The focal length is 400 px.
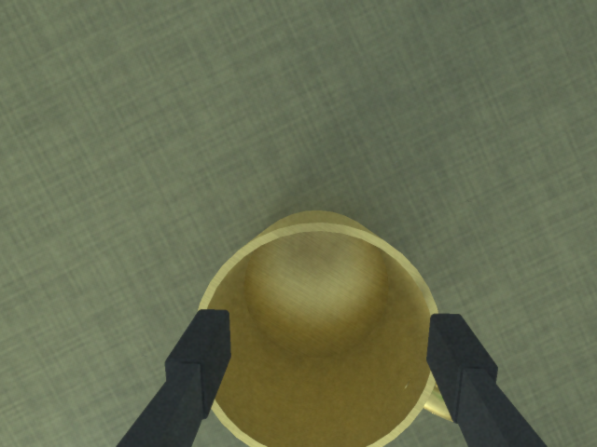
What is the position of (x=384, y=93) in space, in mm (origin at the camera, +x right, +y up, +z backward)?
(50, 75, -225)

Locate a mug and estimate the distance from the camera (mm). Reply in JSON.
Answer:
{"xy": [323, 337], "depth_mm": 233}

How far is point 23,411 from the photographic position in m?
0.248

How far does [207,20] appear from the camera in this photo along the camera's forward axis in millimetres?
226

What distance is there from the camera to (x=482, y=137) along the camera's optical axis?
0.224 meters

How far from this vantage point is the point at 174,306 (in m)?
0.240

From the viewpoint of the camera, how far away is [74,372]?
0.245 meters

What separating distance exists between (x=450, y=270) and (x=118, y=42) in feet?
0.756

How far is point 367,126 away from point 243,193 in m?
0.082

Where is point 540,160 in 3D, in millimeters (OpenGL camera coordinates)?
(142, 37, -224)

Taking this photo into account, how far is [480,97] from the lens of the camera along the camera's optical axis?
223mm

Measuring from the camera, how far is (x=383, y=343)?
206 mm

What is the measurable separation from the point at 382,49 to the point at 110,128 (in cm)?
16.1

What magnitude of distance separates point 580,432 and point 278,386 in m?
0.197

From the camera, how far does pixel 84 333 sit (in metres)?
0.243
